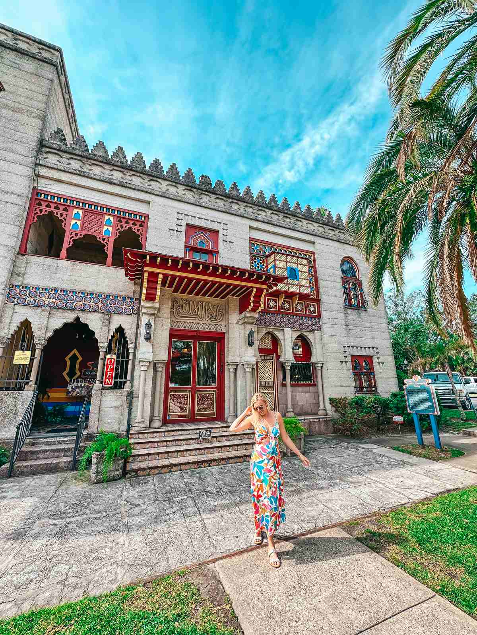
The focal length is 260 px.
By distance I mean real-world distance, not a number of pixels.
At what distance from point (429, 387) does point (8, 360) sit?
40.2 ft

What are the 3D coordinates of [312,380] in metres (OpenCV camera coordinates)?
(3.15, 2.68, 11.05)

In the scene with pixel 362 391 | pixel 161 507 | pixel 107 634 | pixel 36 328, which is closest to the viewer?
pixel 107 634

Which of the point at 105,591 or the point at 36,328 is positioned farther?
the point at 36,328

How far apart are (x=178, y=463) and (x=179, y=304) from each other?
4.89 metres

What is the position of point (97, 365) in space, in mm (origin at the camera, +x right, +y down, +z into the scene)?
(-5785, 1961, 10578)

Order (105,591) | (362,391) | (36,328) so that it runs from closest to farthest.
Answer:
(105,591), (36,328), (362,391)

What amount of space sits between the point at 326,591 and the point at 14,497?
18.0 feet

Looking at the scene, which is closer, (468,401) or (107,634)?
(107,634)

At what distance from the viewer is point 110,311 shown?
26.6 ft

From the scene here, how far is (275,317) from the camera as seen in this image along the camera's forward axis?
1055cm

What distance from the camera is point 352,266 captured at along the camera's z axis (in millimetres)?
13281

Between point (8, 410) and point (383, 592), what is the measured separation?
8246mm

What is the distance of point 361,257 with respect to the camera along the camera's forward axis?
1334 centimetres

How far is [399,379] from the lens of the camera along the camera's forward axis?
17.8 meters

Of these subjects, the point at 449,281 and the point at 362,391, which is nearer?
the point at 449,281

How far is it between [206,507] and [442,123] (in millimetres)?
10198

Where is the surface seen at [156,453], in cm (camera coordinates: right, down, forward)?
(-201, 330, 629)

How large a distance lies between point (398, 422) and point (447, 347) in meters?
11.1

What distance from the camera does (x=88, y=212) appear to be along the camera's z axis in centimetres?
867

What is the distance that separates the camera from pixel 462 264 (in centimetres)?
630

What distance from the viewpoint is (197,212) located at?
32.8 feet

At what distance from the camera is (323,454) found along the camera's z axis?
7.32 metres
